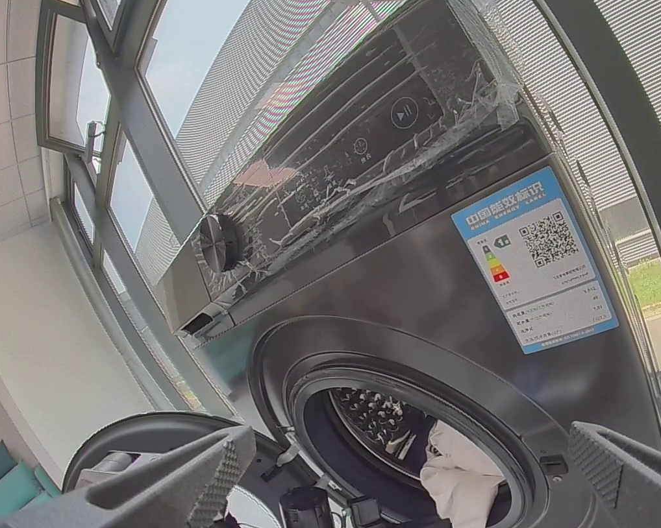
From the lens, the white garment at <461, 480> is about 40.7 centimetres away.
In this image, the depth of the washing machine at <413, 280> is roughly 23.3 centimetres.
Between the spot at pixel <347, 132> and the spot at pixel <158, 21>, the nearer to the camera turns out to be the spot at pixel <347, 132>.
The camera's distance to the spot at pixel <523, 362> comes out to 20.6 centimetres.
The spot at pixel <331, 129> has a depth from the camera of 22.1 centimetres.
